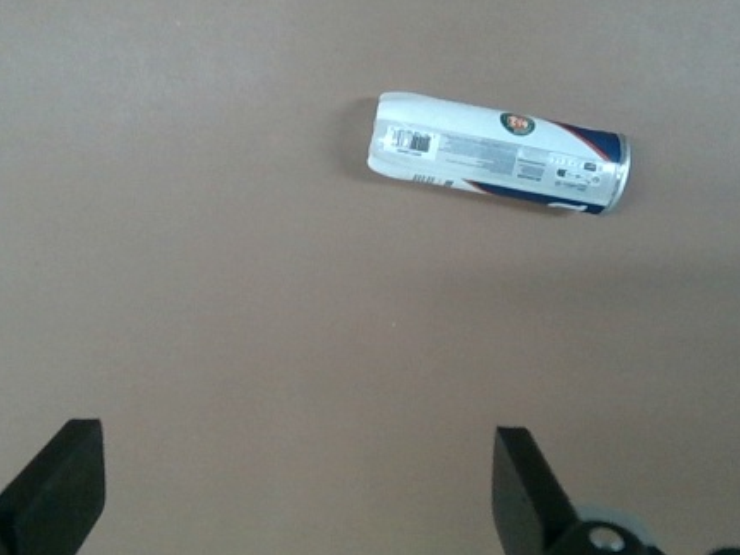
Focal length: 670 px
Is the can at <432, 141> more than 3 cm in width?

Yes

